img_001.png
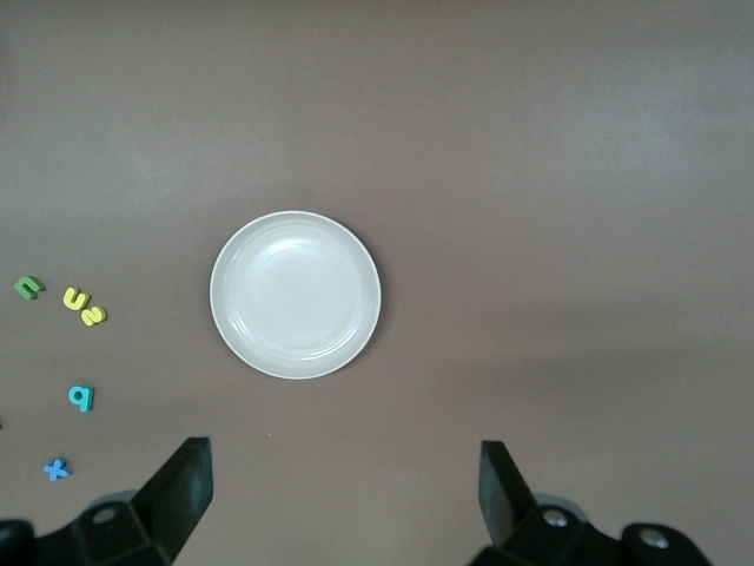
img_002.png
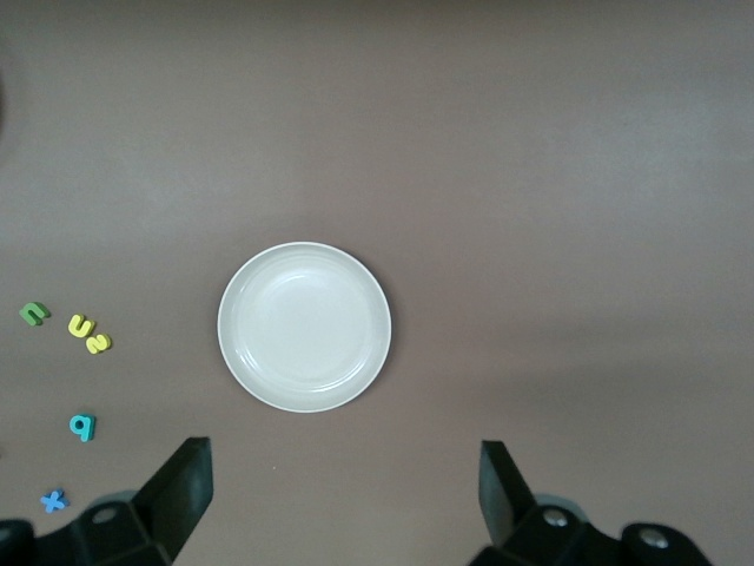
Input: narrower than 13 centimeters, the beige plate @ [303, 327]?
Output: no
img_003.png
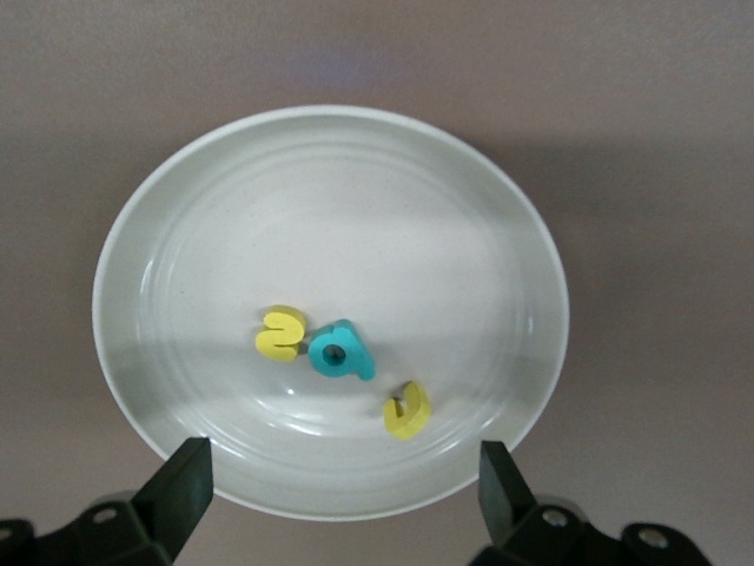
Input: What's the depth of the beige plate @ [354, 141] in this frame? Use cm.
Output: 17.3 centimeters
